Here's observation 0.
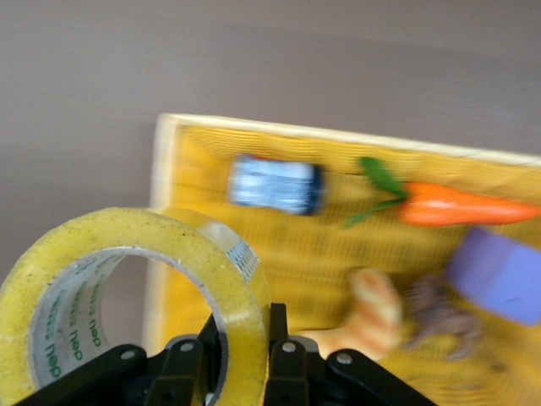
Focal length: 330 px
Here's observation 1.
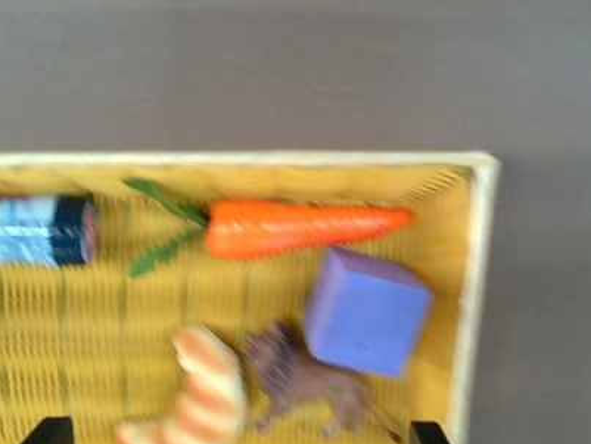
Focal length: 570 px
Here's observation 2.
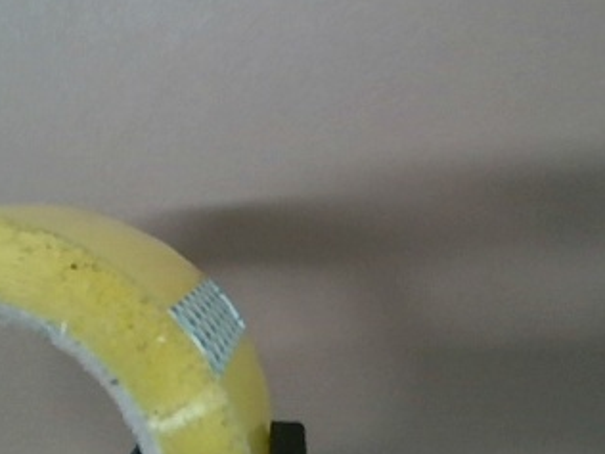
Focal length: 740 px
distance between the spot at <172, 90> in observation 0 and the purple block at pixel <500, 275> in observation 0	13 inches
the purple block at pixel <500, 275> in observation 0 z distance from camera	11 inches
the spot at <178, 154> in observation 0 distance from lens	10 inches
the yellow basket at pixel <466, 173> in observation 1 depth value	14 inches
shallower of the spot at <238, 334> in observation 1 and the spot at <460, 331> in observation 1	The spot at <460, 331> in observation 1
